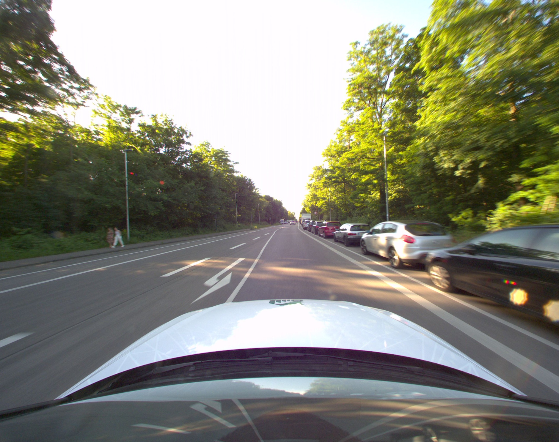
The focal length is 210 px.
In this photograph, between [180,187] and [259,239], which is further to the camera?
[180,187]

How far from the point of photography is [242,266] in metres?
7.11

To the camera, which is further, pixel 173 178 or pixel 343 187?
pixel 343 187

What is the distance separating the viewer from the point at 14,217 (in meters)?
14.1

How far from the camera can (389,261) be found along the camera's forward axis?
23.0ft

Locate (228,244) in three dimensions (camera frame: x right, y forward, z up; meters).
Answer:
(-3.89, 14.87, -1.72)

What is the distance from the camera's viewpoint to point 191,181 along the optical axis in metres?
29.3

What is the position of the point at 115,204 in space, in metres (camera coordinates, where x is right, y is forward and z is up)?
(-14.44, 17.98, 1.34)

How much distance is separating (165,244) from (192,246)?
19.8 ft

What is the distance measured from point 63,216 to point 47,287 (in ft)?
52.0

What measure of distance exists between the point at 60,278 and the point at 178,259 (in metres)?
3.46

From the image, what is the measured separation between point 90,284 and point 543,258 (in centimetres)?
909

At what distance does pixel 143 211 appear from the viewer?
75.3 ft

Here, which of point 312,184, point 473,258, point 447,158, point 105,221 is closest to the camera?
point 473,258

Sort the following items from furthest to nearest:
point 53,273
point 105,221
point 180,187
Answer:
1. point 180,187
2. point 105,221
3. point 53,273

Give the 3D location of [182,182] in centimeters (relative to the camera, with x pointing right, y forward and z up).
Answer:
(-1337, 2757, 491)

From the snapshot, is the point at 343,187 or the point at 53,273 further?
the point at 343,187

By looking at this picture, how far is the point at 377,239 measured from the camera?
7.74 metres

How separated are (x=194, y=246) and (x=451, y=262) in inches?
571

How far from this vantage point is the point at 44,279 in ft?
21.6

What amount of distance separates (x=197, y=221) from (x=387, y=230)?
29149 mm

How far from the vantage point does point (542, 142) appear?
26.0 ft

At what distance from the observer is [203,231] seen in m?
34.2
